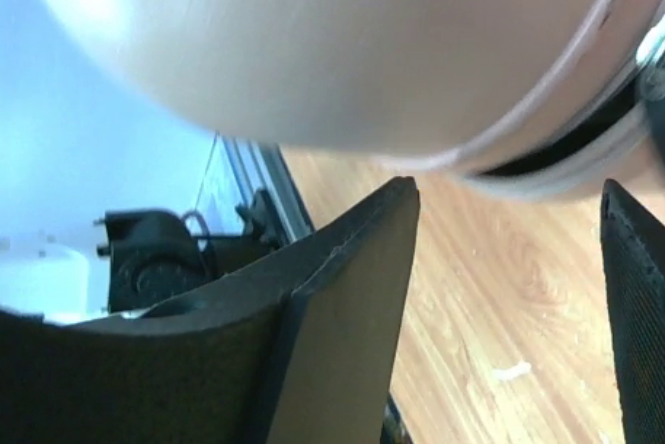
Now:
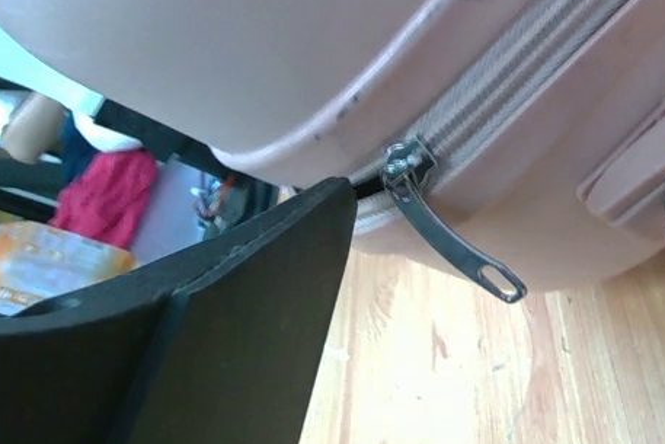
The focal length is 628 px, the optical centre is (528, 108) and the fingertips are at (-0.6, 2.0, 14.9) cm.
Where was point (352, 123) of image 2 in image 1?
[612, 25]
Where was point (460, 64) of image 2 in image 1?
out of view
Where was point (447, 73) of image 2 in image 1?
out of view
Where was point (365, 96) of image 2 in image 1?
out of view
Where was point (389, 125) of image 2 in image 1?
[640, 14]
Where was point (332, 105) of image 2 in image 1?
[592, 15]
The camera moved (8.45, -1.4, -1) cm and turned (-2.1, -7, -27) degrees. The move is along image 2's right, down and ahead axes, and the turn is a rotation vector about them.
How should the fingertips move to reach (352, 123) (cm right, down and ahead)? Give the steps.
In image 1: (612, 25)
Lens distortion: small
Without the rotation = (612, 25) rotated by (2.1, 7, 27) degrees = (725, 67)
Shift in x = 725 - 352 = 373 px
Pixels from centre = 725 - 528 = 197 px
Depth = (focal length * move right - pixels from centre * move ahead) / shift = (628 * 8.45 - 197 * (-1)) / 373 = (5306.6 - (-197)) / 373 = 5503.6 / 373 = 14.8 cm
Right of the camera = (x - centre x) * depth / focal length = (352 - 528) * 14.8 / 628 = -4.1 cm
Down from the camera = (y - centre y) * depth / focal length = (123 - 108) * 14.8 / 628 = 0.4 cm
From the fingertips = (right, down, depth) - fingertips = (-4.1, 0.4, 14.8) - (-0.6, 2.0, 14.9) = (-3.5, -1.6, -0.1) cm
Between the fingers? maybe
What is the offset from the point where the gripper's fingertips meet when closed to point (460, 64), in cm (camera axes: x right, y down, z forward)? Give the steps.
In image 1: out of view, so can't triangulate
Estimated depth: about 13.2 cm
Right of the camera = (x - centre x) * depth / focal length = (460 - 528) * 13.2 / 628 = -1.4 cm
Down from the camera = (y - centre y) * depth / focal length = (64 - 108) * 13.2 / 628 = -0.9 cm
From the fingertips = (right, down, depth) - fingertips = (-1.4, -0.9, 13.2) - (-0.6, 2.0, 14.9) = (-0.8, -2.9, -1.7) cm
Between the fingers? no
